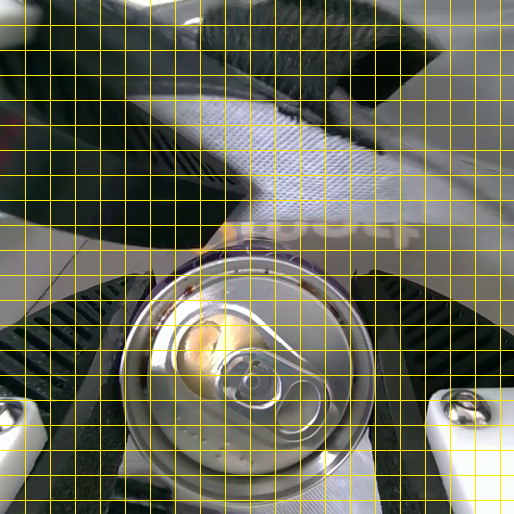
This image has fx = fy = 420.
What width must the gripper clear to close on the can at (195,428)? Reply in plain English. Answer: In reality, the can at (195,428) is 0.055 metres wide.
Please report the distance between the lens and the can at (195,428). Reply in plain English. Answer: From the viewpoint of this photo, the can at (195,428) is 0.092 metres away.
